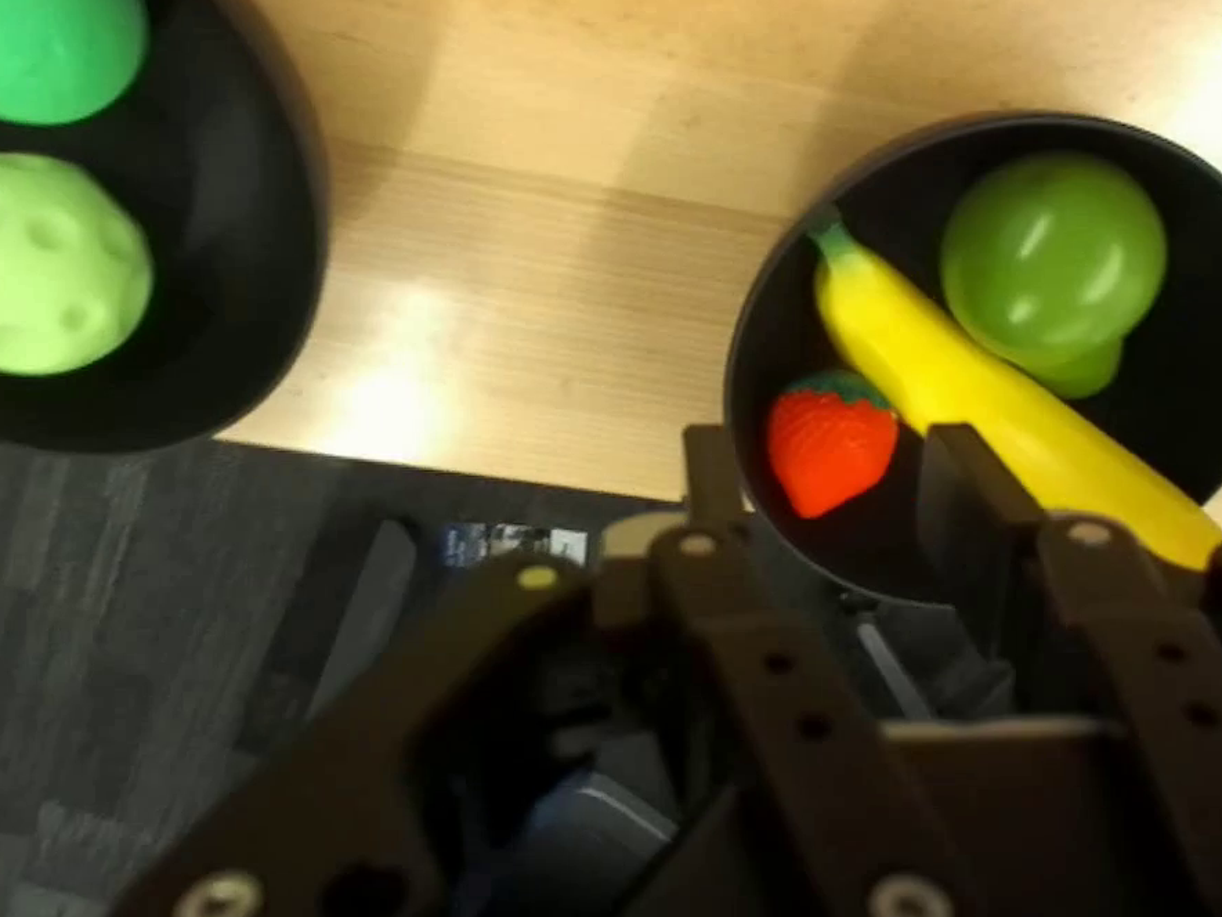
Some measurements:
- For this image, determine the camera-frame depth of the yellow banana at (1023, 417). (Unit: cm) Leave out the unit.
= 31.6
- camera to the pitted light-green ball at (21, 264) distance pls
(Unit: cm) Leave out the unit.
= 29.4
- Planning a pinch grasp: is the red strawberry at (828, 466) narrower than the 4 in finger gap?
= Yes.
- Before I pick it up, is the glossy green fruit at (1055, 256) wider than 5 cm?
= Yes.
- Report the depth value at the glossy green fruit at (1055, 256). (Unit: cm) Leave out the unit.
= 30.1
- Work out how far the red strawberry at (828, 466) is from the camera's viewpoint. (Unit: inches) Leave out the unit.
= 13.3
